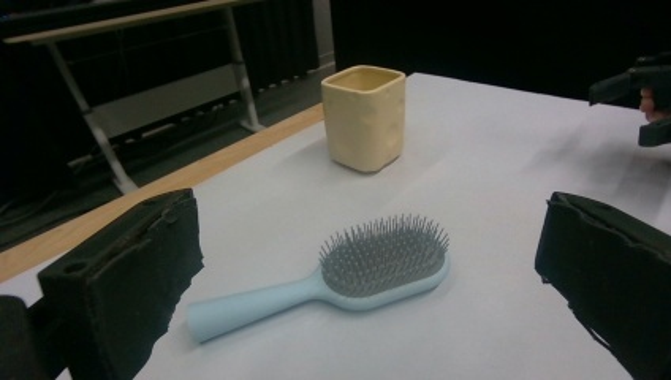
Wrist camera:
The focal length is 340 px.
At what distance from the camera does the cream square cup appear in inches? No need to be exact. 15
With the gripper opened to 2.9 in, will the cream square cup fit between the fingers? no
